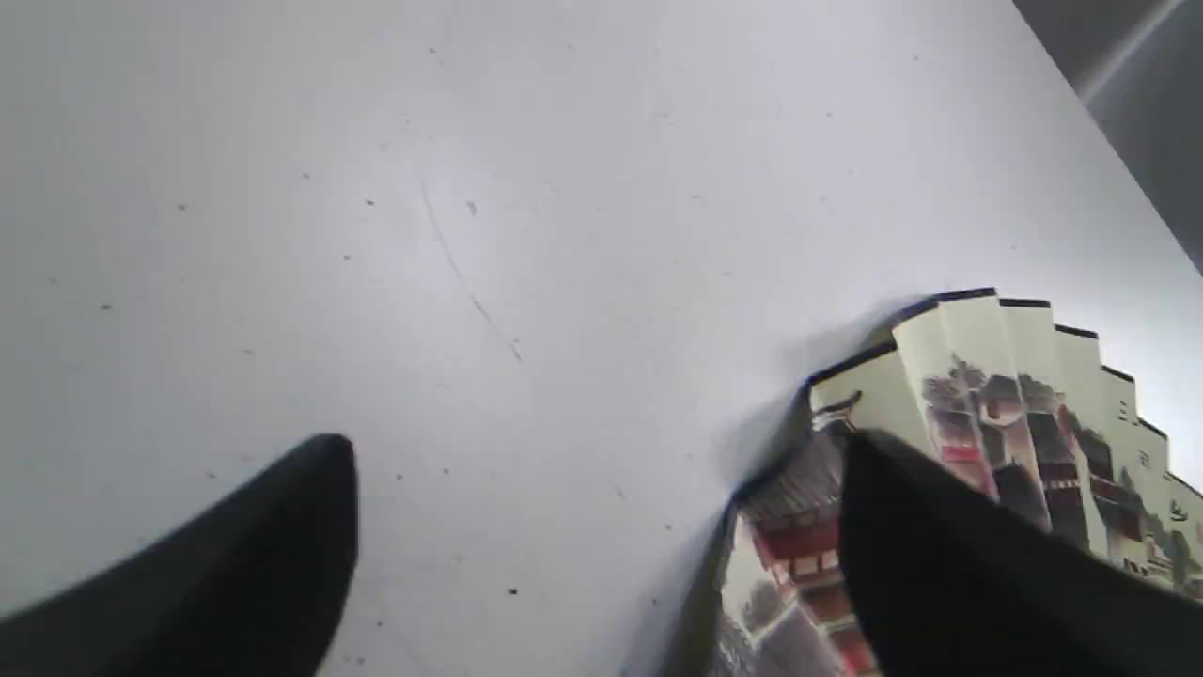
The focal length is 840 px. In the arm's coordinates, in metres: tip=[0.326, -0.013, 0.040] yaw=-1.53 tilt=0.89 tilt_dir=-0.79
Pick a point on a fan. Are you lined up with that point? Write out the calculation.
Fan: pixel (988, 375)
Spot straight below the gripper: (372, 486)
Error right in the image ≈ 0.294 m
Error up in the image ≈ 0.042 m
Image right, in the arm's axes = (cos(yaw), sin(yaw)) = (cos(-1.53), sin(-1.53)) = (0.041, -0.999)
Image up, in the arm's axes = (-sin(yaw), cos(yaw)) = (0.999, 0.041)
Move = error right * image right + error up * image up = 0.294 * (0.041, -0.999) + 0.042 * (0.999, 0.041) = (0.054, -0.292) m
New position = tip + move = (0.326, -0.013) + (0.054, -0.292) = (0.380, -0.305) m
Length of the move = sqrt(0.054^2 + (-0.292)^2) = 0.297 m
Lined up (within 0.02 m)? 0.297 >= 0.02, so no
